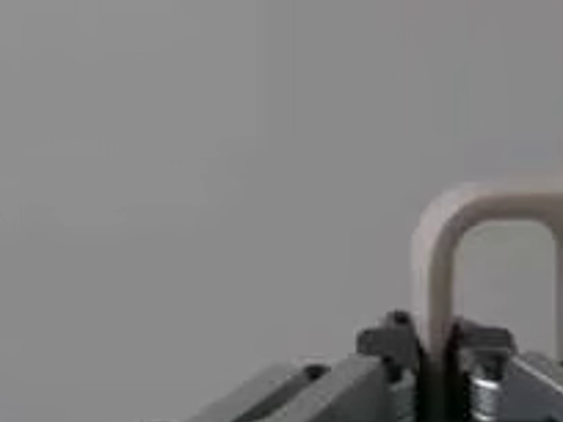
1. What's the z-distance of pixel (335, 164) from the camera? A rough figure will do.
22 inches.
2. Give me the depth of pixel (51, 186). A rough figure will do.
23 inches.
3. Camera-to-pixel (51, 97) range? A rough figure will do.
23 inches.
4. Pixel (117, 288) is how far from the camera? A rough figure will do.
24 inches.
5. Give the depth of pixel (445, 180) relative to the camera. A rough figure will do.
22 inches.
